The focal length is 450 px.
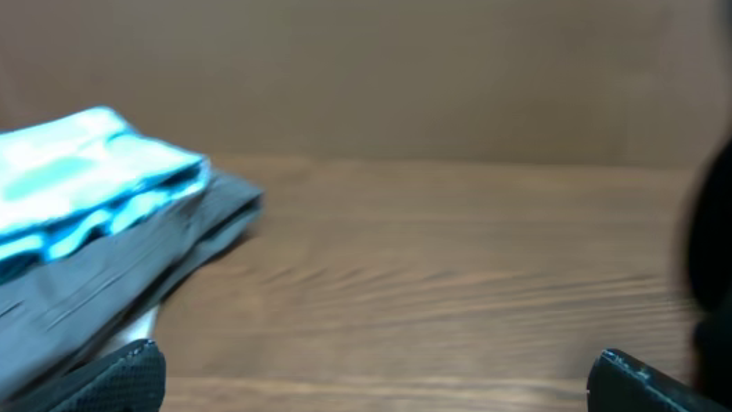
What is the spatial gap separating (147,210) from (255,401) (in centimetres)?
16.0

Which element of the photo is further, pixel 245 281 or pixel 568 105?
pixel 568 105

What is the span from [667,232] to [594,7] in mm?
273

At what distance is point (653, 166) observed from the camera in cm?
62.3

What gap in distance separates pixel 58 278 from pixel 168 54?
35.3 cm

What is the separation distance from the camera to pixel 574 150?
2.005ft

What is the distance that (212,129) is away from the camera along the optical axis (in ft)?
1.959

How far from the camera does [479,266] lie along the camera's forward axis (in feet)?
1.351

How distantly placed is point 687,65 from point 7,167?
2.360ft

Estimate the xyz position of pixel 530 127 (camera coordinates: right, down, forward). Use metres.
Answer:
(0.221, -0.105, 0.595)

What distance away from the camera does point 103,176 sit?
342mm

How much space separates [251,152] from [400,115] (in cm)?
20.8

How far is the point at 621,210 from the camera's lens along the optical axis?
1.680 feet

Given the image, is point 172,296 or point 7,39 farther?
point 7,39

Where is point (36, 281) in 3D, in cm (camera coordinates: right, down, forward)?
(-20.0, 4.6, 27.7)

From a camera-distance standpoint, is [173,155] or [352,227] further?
[352,227]

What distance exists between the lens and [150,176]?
0.344 metres

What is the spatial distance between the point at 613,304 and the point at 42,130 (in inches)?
20.30

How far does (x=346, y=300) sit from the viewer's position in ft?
1.206

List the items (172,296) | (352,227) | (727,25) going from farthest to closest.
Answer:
(727,25)
(352,227)
(172,296)

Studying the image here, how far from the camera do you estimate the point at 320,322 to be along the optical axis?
0.345 m

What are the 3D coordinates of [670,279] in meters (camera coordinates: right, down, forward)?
(0.279, 0.068, 0.399)

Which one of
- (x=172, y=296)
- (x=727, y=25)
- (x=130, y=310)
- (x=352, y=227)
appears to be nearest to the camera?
(x=130, y=310)
